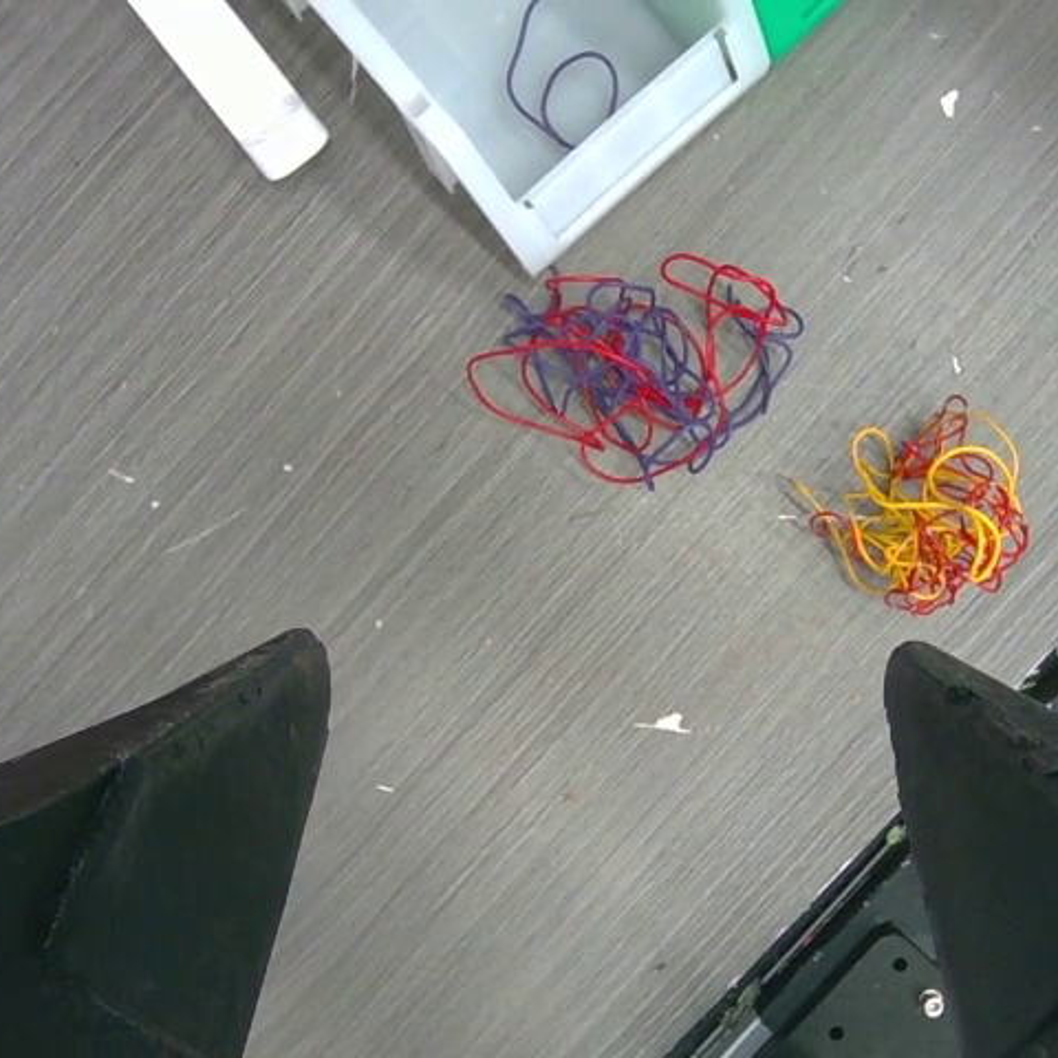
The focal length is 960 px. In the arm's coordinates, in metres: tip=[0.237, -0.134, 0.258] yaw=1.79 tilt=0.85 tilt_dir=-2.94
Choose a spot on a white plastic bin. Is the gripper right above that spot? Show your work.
White plastic bin: at (435, 45)
Where the gripper would land: (595, 562)
Offset right in the picture ≈ -0.064 m
Offset up in the picture ≈ 0.205 m
Picture right, in the arm's axes = (cos(yaw), sin(yaw)) = (cos(1.79), sin(1.79)) = (-0.217, 0.976)
Picture up, in the arm's axes = (-sin(yaw), cos(yaw)) = (-0.976, -0.217)
Move = offset right · picture right + offset up · picture up = -0.064 · (-0.217, 0.976) + 0.205 · (-0.976, -0.217) = (-0.186, -0.107) m
New position = tip + move = (0.237, -0.134) + (-0.186, -0.107) = (0.051, -0.241) m
Length of the move = √((-0.186)² + (-0.107)²) = 0.215 m
Lined up (within 0.02 m)? 0.215 ≥ 0.02, so no
